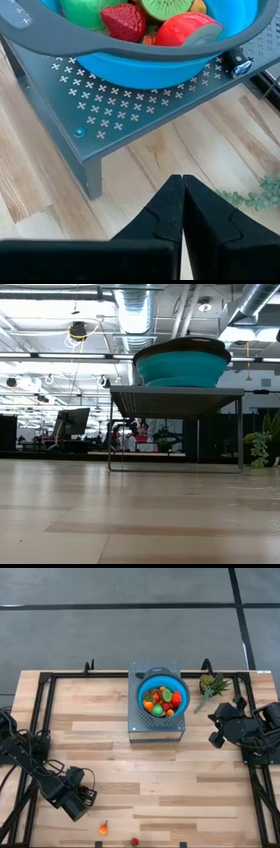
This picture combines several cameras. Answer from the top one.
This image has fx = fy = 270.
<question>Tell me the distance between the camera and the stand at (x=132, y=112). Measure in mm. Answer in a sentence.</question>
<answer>The camera is separated from the stand at (x=132, y=112) by 232 mm.</answer>
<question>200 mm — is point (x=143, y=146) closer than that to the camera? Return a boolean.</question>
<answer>False</answer>
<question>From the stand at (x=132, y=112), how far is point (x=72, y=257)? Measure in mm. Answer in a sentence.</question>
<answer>The direct distance between the stand at (x=132, y=112) and point (x=72, y=257) works out to 200 mm.</answer>
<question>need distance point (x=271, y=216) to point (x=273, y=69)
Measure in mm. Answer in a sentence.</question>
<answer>Going straight from point (x=271, y=216) to point (x=273, y=69) covers 236 mm.</answer>
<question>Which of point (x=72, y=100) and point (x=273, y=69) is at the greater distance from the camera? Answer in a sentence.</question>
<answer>Measured from the camera, the farther of point (x=72, y=100) and point (x=273, y=69) is point (x=273, y=69).</answer>
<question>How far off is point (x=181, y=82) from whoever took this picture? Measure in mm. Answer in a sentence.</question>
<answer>The photo places point (x=181, y=82) at a depth of 233 mm.</answer>
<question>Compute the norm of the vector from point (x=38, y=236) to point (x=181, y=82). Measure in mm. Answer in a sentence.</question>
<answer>Point (x=38, y=236) and point (x=181, y=82) sit about 229 mm from each other.</answer>
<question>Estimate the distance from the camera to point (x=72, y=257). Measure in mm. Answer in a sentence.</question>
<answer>Point (x=72, y=257) is at a depth of 36 mm.</answer>
